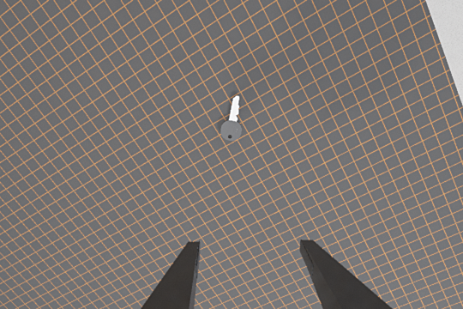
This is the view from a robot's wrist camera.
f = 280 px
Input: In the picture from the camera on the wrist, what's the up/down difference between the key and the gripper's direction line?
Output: 5.0 cm up
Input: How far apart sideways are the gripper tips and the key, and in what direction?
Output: 0.6 cm left
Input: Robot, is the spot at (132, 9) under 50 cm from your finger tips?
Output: yes
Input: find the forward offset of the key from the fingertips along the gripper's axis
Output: ~12.9 cm
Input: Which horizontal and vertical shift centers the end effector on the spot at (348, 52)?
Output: 10.1 cm right / 11.6 cm up
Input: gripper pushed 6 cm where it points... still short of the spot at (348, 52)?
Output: yes
